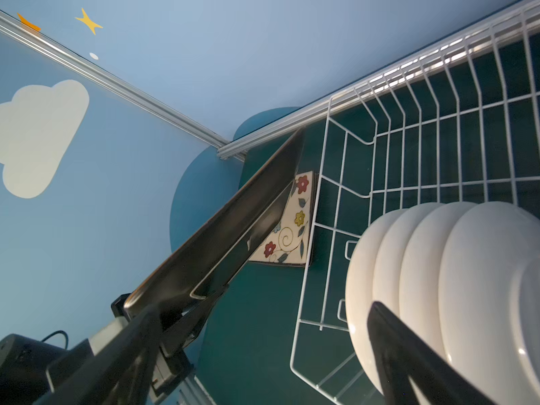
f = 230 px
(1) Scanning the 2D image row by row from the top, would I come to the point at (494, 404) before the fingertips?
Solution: No.
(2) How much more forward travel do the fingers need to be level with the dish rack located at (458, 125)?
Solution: 29.2 centimeters more.
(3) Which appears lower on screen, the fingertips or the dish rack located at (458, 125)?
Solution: In the shot, the fingertips appear lower than the dish rack located at (458, 125).
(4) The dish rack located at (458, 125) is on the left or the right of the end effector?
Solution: Should be right.
